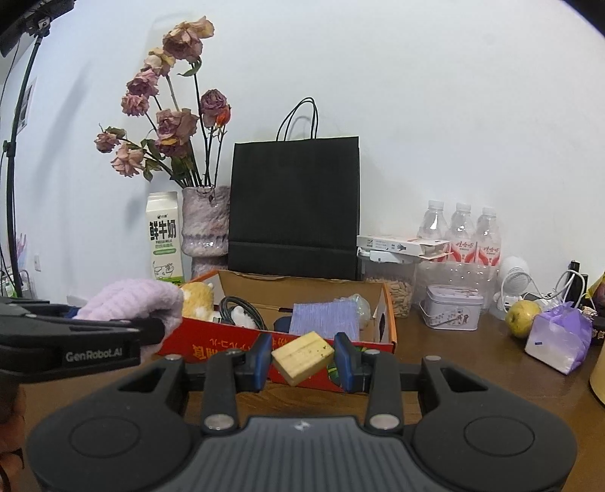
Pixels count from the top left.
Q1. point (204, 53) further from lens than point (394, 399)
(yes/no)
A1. Yes

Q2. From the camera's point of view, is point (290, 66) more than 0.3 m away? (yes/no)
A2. Yes

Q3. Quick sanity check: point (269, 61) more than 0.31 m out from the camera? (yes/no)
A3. Yes

